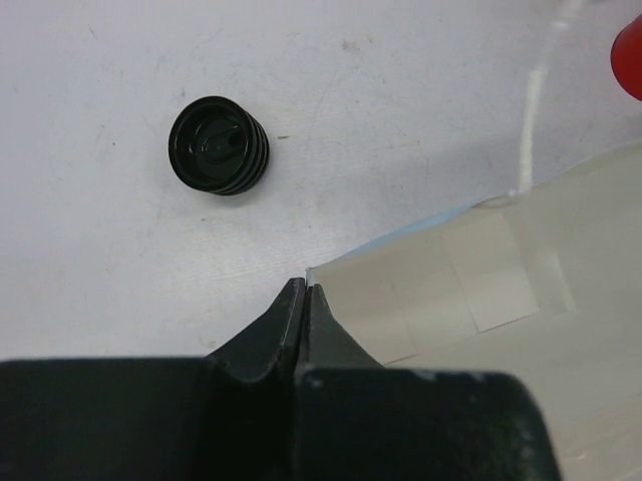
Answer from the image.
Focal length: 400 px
Q1. The surface at (298, 338) or the bag at (482, 302): which one is farther away from the camera?
A1. The bag at (482, 302), I'd say.

Q2. how far between the surface at (235, 226) and the bag at (482, 302)
Measure in centimetres. Roughly is fine.
A2. Just about 26 cm.

Q3. So is the surface at (111, 303) further from the camera than 70 cm, would you say? (yes/no)
A3. no

